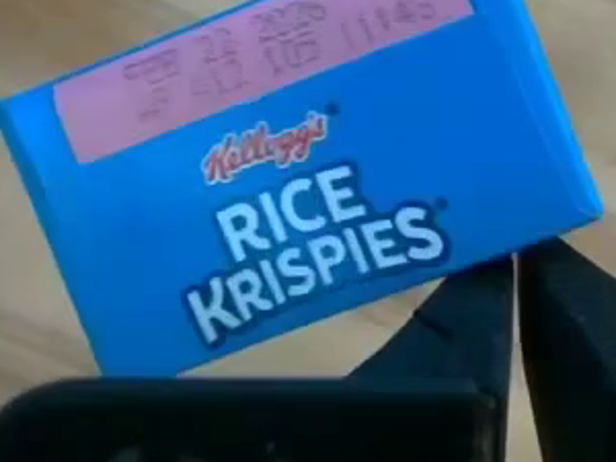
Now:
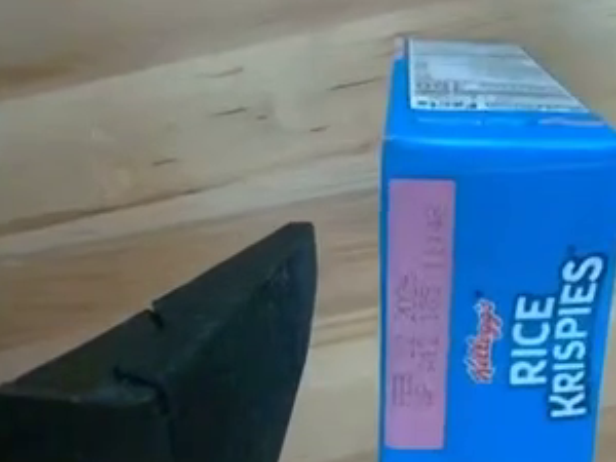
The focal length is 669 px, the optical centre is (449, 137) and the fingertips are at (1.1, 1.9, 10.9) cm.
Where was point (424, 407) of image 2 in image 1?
[140, 110]
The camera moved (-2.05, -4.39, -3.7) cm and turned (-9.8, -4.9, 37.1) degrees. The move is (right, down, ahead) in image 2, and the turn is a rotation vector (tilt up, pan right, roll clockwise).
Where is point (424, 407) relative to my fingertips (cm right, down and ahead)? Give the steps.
Same point in image 1: (140, 110)
Lens distortion: small
With the camera's turn undone = (140, 110) rotated by (9.8, 4.9, -37.1) degrees = (213, 174)
Disparity in y = 174 - 407 = -233 px
Pixels from centre = 174 - 137 = 37 px
Depth = (focal length * move down - pixels from centre * move ahead) / disparity = (669 * (-4.39) - 37 * (-3.7)) / (-233) = (-2936.91 - (-136.9)) / (-233) = -2800.01 / (-233) = 12.0 cm
Right of the camera = (x - centre x) * depth / focal length = (424 - 449) * 12.0 / 669 = -0.4 cm
Down from the camera = (y - centre y) * depth / focal length = (407 - 137) * 12.0 / 669 = 4.8 cm
From the fingertips = (right, down, depth) - fingertips = (-0.4, 4.8, 12.0) - (1.1, 1.9, 10.9) = (-1.5, 2.9, 1.1) cm
If I closed now, would that point be between the fingertips? no
